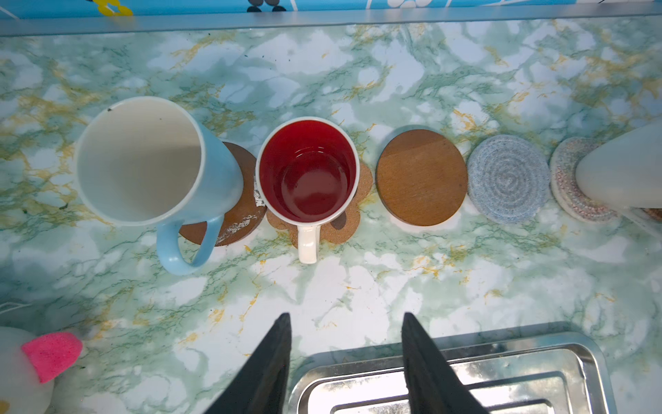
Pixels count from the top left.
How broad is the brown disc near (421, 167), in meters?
0.110 m.
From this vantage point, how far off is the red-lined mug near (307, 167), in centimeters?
26.9 cm.
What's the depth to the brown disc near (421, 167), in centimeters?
27.9 cm.
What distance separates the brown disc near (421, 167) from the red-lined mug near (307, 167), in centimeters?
13.7 cm.
